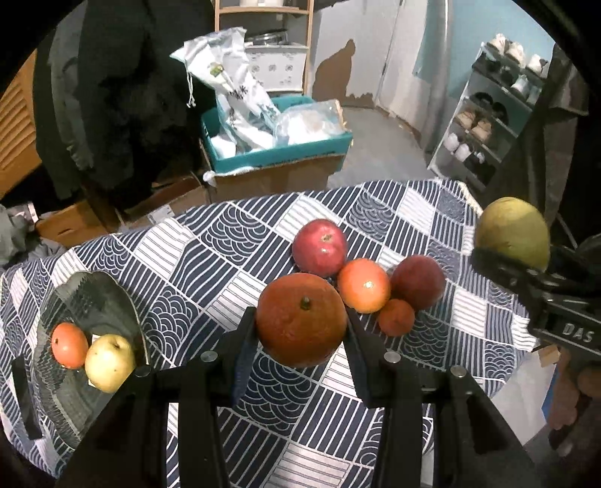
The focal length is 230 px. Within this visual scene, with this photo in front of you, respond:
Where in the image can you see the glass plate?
(93, 297)

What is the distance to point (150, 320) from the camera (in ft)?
0.748

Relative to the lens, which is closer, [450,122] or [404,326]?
[404,326]

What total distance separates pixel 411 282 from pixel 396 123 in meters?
1.738

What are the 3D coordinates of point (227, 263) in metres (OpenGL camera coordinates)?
(-0.089, -0.013, -0.278)

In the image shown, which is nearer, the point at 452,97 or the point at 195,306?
the point at 195,306

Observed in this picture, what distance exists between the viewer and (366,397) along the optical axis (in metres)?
0.064

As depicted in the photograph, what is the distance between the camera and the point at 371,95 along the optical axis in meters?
1.498

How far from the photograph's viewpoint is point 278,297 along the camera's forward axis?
98mm

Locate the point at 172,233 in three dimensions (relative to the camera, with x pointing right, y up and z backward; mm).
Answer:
(-170, 26, -276)

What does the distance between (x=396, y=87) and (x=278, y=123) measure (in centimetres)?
151.6

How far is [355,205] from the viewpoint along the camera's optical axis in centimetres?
35.0

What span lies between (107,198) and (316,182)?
2.482ft

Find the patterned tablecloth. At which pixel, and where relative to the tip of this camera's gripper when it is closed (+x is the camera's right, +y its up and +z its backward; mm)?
[210,254], offset (-111, 33, -146)

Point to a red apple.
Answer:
(319,247)

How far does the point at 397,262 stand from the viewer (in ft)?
1.072

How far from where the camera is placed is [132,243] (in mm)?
260

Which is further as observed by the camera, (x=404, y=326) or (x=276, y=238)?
(x=276, y=238)

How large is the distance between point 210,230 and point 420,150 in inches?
59.63

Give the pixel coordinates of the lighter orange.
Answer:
(363, 285)

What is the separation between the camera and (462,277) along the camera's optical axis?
0.318 meters
